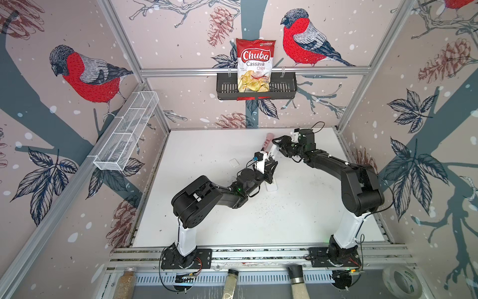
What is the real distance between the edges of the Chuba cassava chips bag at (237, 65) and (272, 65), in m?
0.165
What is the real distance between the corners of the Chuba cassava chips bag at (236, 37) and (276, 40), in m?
0.186
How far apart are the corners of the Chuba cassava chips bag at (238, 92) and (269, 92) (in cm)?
15.8
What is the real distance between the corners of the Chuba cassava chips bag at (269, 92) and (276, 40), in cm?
23.7
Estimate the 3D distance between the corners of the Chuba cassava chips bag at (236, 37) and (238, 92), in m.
0.240
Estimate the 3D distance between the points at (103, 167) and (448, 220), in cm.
121.9
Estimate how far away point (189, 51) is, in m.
0.904
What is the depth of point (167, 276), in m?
0.713
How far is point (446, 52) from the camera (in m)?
0.593
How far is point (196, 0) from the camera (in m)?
0.754
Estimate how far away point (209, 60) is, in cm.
92.8
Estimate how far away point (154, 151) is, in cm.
114.5
